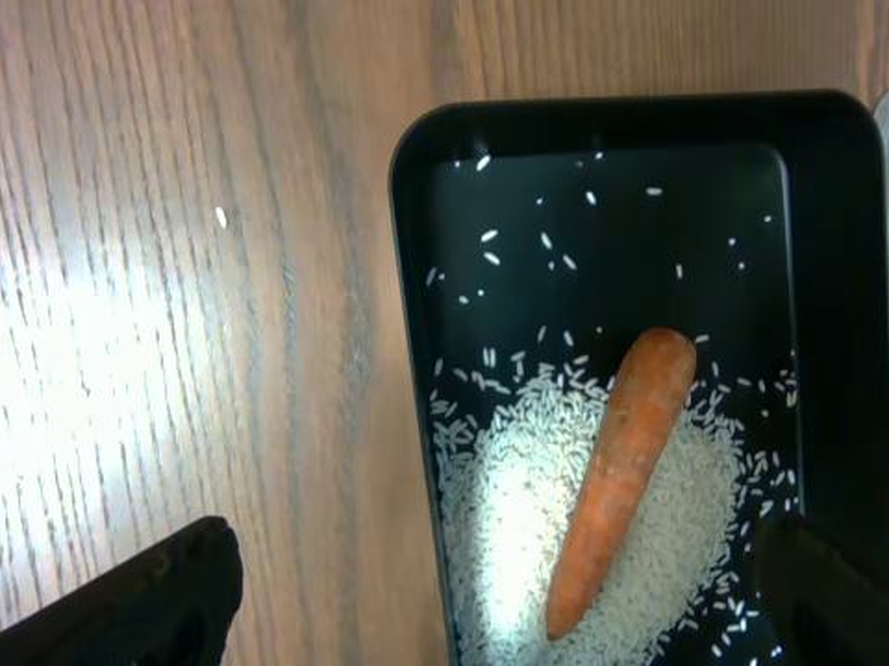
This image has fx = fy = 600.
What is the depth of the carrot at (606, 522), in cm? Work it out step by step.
True span ~ 12.5 cm
Edges: (571, 630), (670, 331)
Span in the image = sqrt((670 - 571)**2 + (630 - 331)**2) = 315 px
Distance = focal length * true span / span in the image = 600 * 12.5 / 315 = 23.8 cm
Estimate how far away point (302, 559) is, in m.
0.225
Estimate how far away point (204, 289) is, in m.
0.209
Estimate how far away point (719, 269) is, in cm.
25.6
